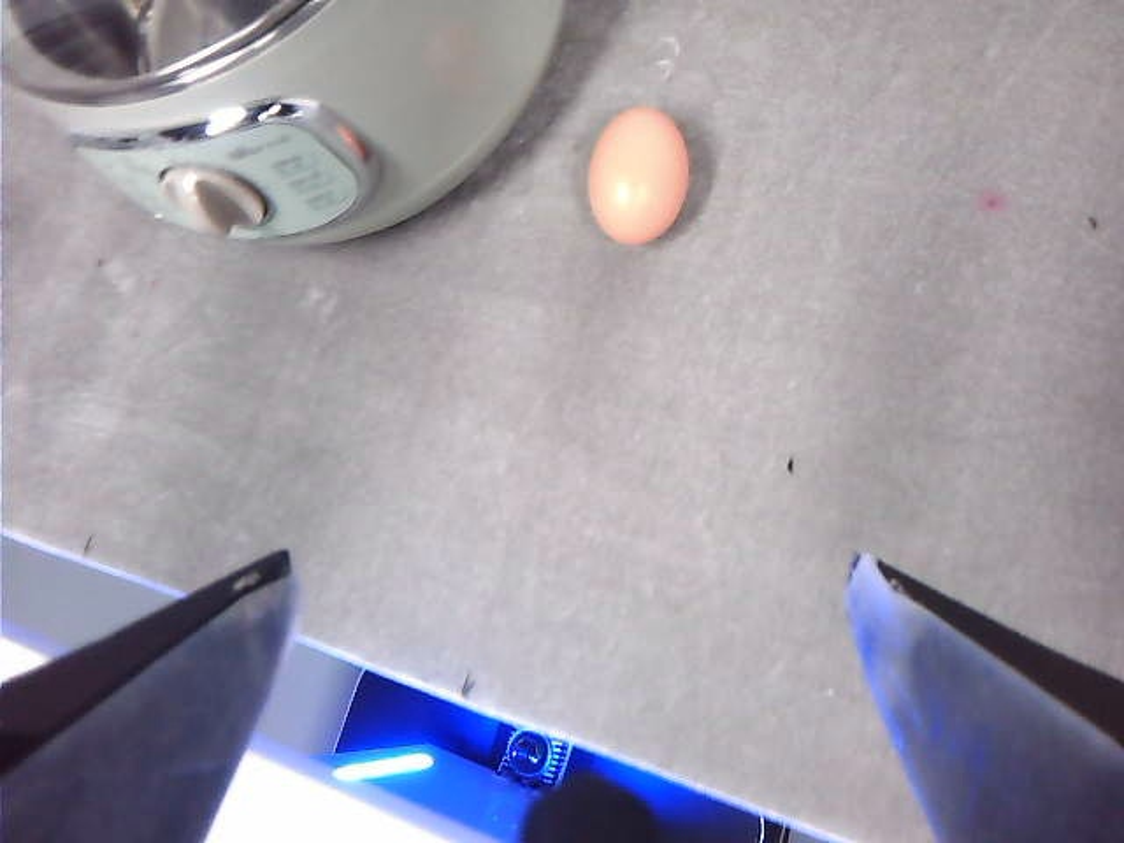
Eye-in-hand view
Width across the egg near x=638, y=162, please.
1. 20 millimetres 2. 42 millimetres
2
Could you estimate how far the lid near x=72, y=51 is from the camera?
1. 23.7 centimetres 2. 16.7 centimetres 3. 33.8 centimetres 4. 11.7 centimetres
3
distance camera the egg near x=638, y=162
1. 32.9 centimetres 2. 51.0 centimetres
1
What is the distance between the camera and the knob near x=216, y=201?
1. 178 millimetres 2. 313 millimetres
2
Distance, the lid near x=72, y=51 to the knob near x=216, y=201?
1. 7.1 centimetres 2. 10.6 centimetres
2
